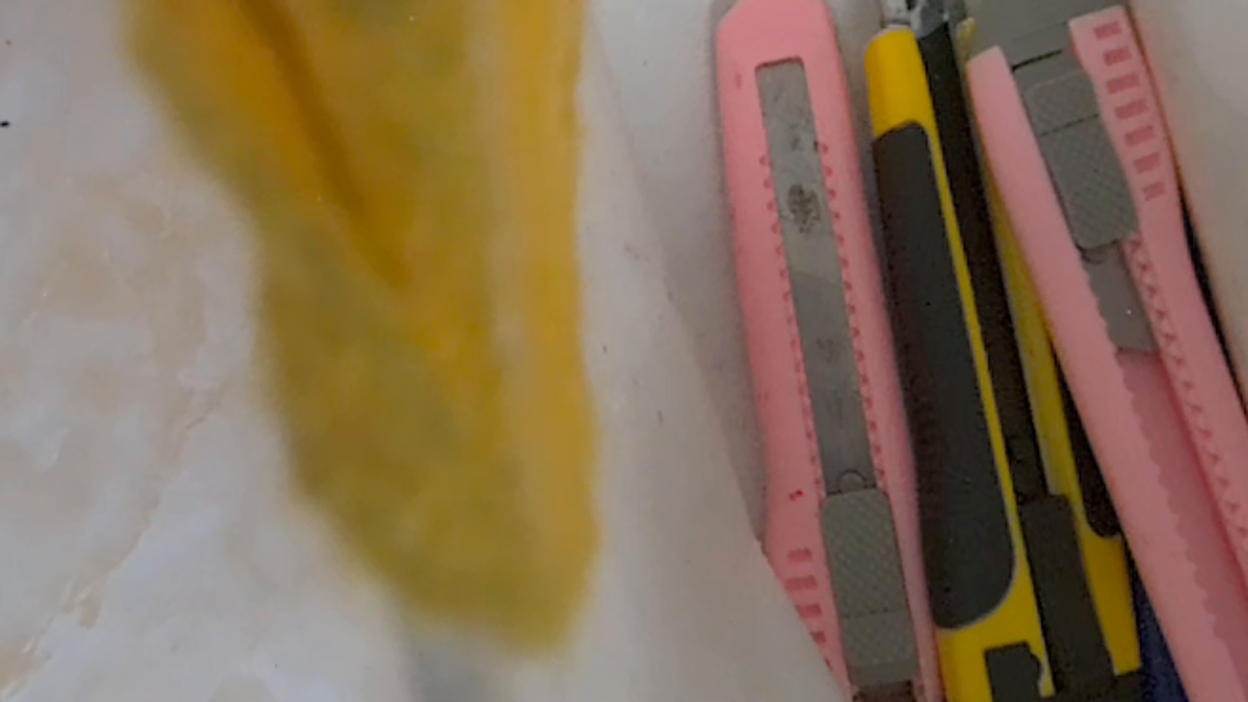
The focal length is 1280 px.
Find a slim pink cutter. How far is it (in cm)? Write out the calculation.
Pixel: (1068, 101)
Edge pixels: (1077, 405), (1226, 361)
Size in the image = sqrt((1226 - 1077)^2 + (405 - 361)^2) = 155 px
Real size ≈ 2.9 cm
Depth = focal length * real size / size in the image = 1280 * 2.9 / 155 = 23.9 cm
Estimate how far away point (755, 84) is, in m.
0.260
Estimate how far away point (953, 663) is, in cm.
24.2
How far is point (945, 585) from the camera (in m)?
0.242
